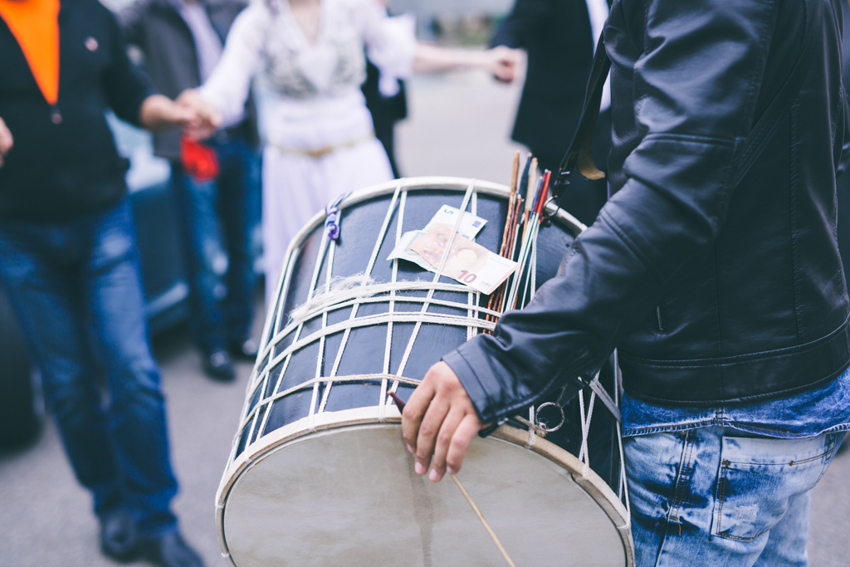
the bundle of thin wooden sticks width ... 0.04 meters.
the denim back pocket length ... 0.18 meters.
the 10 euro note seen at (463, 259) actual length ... 0.13 meters.
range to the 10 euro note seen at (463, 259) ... 1.24 meters.
